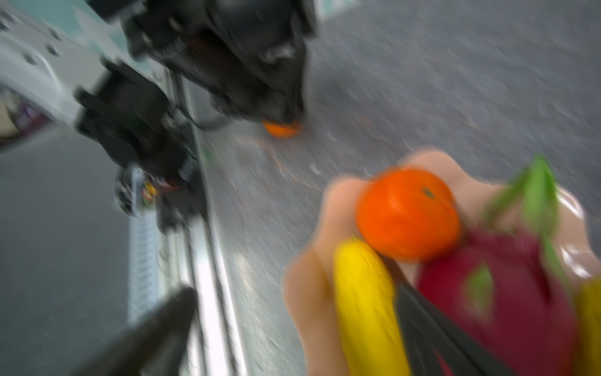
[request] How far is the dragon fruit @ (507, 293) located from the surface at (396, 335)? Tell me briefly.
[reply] Roughly 7.4 cm.
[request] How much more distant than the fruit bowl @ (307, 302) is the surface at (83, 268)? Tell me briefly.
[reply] 11.7 cm farther.
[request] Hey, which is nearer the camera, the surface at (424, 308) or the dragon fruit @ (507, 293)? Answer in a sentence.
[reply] The nearer one is the surface at (424, 308).
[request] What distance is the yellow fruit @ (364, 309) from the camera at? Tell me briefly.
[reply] Roughly 15.9 cm.
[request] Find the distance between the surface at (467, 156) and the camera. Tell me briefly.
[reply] 26.9 cm or so.
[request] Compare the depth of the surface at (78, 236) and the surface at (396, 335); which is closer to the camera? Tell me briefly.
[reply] The surface at (396, 335), I think.
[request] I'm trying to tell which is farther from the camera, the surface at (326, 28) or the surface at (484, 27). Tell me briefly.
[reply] The surface at (326, 28), I'd say.
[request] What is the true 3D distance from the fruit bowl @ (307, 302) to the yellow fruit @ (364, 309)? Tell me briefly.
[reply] Best guess: 4.8 cm.
